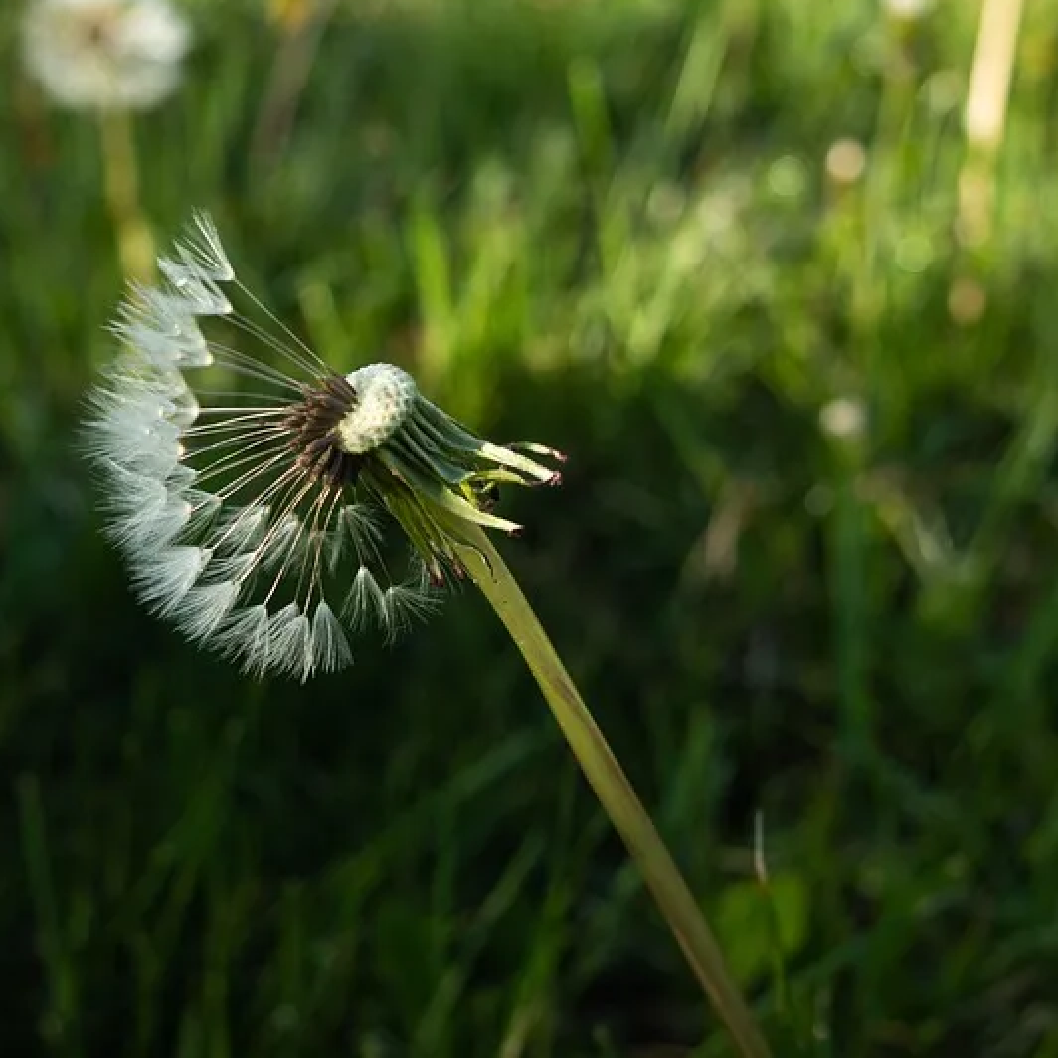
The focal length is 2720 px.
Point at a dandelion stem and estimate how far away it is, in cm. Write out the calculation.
Location: (126, 197)
Edge pixels: (112, 112), (142, 283)
Apparent size = sqrt((142 - 112)^2 + (283 - 112)^2) = 174 px
Physical size: about 4.0 cm
Distance from the camera = focal length * physical size / apparent size = 2720 * 4.0 / 174 = 62.5 cm
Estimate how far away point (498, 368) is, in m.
0.574
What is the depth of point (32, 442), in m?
0.555
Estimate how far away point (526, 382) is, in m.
0.574
